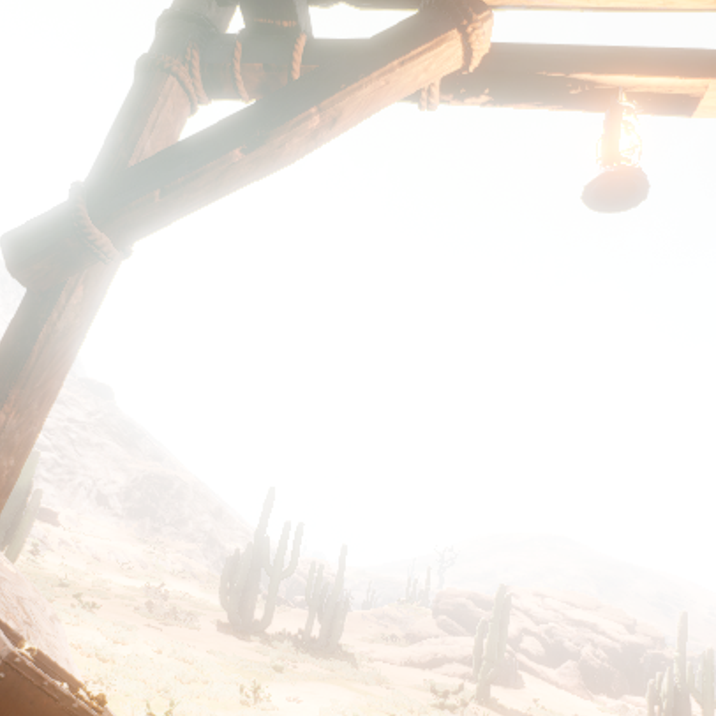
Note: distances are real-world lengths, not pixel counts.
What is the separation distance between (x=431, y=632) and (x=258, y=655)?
593 inches

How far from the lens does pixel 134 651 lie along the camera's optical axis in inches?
429

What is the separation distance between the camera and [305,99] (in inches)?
93.1

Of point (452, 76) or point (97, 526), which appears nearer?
point (452, 76)

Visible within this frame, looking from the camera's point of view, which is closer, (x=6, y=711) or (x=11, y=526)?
(x=6, y=711)

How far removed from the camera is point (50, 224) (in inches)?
87.8

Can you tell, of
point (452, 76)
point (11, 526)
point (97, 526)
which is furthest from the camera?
point (97, 526)

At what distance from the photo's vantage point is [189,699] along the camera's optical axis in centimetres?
917

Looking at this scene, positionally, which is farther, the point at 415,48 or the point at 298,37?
the point at 298,37

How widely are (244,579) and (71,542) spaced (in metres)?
14.9

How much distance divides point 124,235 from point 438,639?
26521mm

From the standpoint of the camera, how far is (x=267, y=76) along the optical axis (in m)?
2.80

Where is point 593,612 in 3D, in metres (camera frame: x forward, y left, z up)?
(30.24, -12.68, -14.00)

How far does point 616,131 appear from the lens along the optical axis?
7.75 feet

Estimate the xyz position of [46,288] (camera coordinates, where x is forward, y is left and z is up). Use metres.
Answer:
(2.31, 1.30, 0.28)

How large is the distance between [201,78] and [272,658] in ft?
46.0

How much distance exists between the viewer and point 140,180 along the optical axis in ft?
7.48

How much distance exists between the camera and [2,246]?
7.24 ft

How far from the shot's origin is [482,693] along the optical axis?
52.1ft

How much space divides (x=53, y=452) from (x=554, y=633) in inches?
1628

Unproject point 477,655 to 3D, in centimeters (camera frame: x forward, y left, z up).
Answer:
(1674, -362, -921)

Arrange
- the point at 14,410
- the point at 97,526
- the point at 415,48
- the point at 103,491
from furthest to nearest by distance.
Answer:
the point at 103,491, the point at 97,526, the point at 415,48, the point at 14,410

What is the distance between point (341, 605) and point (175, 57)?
1962 centimetres
